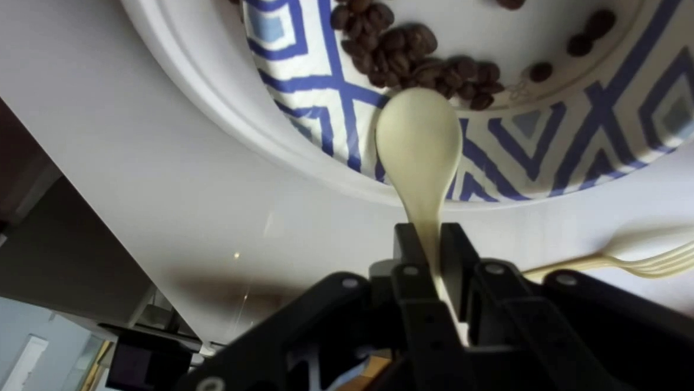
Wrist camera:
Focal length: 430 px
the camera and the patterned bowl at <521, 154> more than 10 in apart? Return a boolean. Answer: False
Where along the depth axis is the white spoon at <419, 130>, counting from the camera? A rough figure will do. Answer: Roughly 7 in
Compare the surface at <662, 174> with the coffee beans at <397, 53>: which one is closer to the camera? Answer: The coffee beans at <397, 53>
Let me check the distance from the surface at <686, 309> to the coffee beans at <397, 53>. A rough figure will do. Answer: Roughly 13 in
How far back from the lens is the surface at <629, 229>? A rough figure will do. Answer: Roughly 10 in
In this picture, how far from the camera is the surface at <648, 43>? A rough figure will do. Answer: Roughly 5 in
